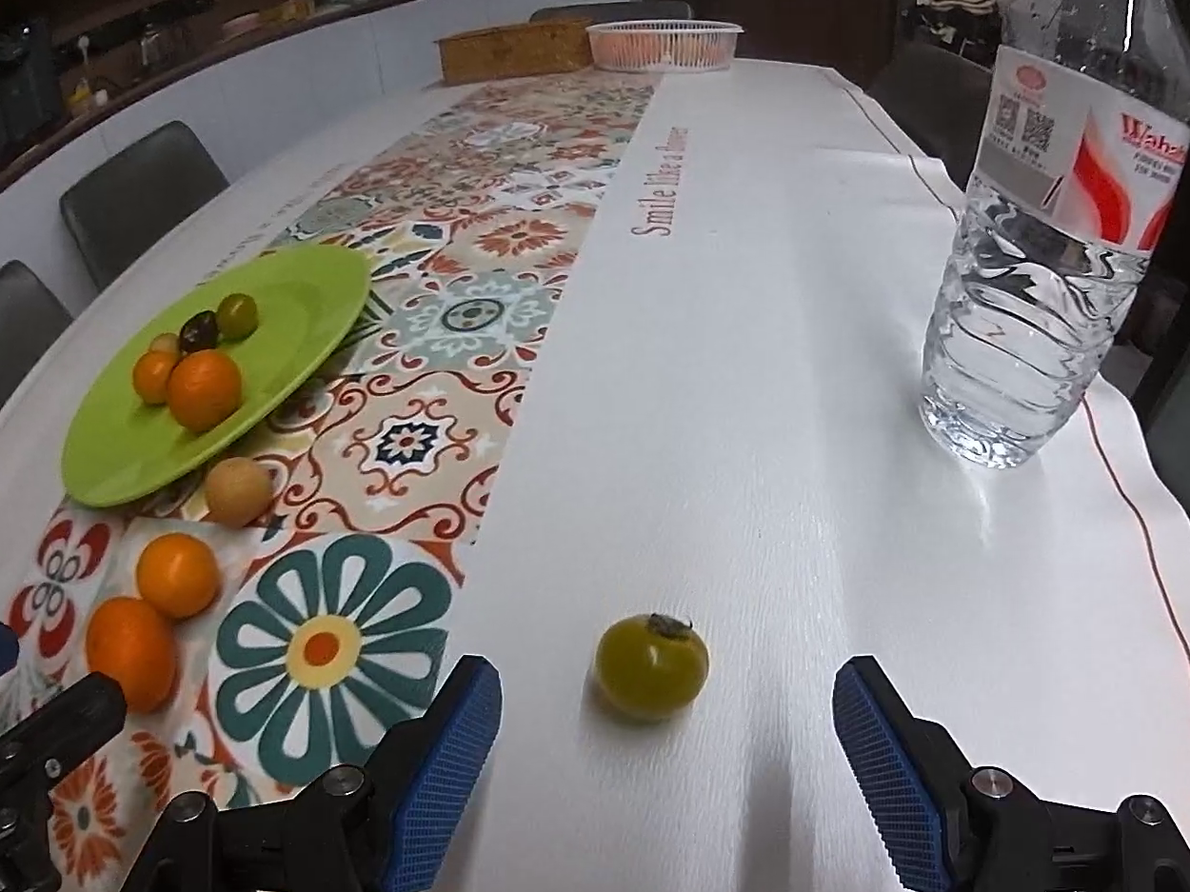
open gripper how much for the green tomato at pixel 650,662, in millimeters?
28 mm.
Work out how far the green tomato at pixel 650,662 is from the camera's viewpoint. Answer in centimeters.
14 cm.
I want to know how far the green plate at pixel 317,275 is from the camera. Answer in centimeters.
29 cm.
